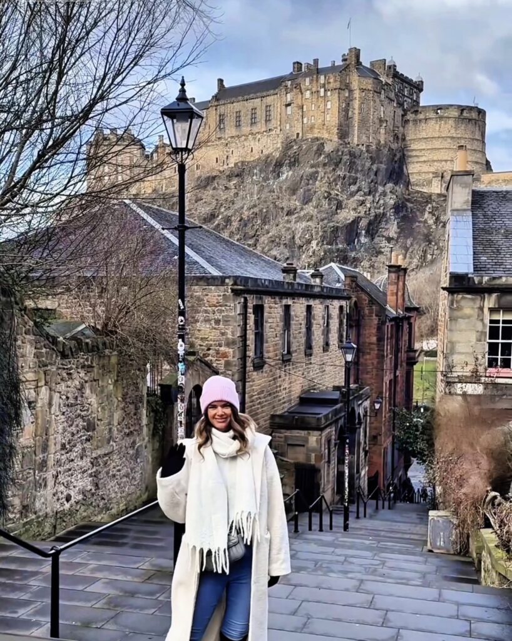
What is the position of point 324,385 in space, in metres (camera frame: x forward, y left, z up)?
(24.50, -2.50, -2.36)

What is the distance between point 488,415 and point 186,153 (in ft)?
33.6

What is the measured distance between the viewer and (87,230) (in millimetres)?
13734

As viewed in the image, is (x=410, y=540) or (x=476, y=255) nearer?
(x=410, y=540)

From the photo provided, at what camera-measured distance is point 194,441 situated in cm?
365

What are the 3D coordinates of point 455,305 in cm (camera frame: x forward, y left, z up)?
(1659, -493, 36)

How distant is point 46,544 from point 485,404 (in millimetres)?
11812

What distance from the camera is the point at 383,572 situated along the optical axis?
7.95 meters

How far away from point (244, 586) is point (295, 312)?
17.4 metres

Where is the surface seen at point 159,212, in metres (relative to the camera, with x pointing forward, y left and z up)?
(19.42, 2.78, 3.12)

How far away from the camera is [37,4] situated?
593 centimetres

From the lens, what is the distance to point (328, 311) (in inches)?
974

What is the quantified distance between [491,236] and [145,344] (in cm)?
1065

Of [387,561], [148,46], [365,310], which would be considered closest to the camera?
[148,46]

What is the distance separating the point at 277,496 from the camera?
145 inches

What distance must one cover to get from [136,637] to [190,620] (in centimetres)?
150

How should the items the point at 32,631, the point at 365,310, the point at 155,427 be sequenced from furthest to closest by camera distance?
1. the point at 365,310
2. the point at 155,427
3. the point at 32,631

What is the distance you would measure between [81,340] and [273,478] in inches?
268

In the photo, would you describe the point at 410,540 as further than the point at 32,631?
Yes

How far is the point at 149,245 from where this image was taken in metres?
16.8

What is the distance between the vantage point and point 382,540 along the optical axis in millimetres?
12680

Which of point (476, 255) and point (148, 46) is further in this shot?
point (476, 255)

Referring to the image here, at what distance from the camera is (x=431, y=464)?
600 inches
